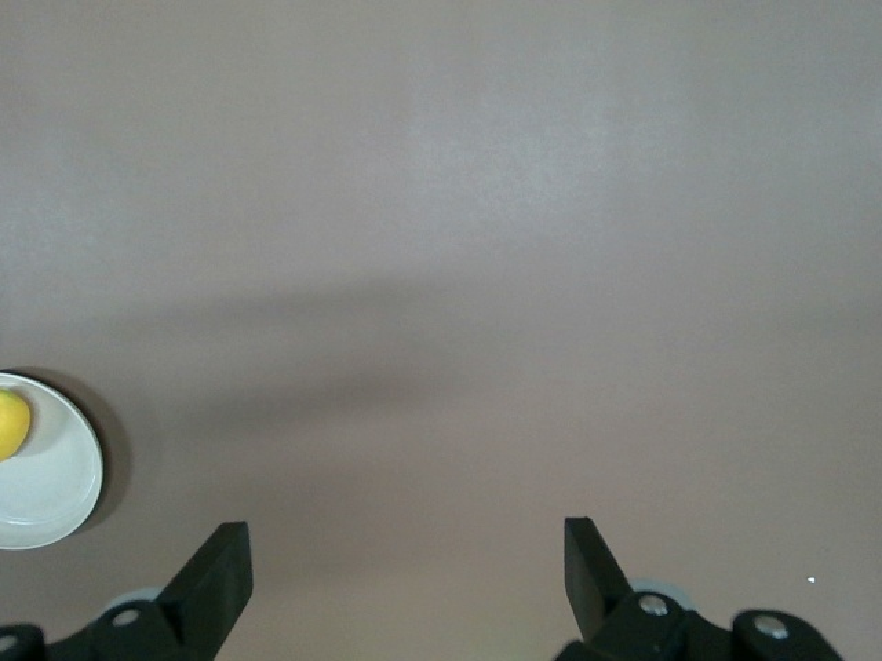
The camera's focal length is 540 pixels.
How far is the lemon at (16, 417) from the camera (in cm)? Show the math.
Physical span ≈ 5.9 cm
Opposite edges: (16, 394), (16, 452)
Span in pixels = 452 − 394 = 58 px
Depth = focal length × physical span / span in pixels = 540 × 5.9 / 58 = 54.9 cm
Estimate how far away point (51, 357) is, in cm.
55.0
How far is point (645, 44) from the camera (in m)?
0.51
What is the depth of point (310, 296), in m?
0.54
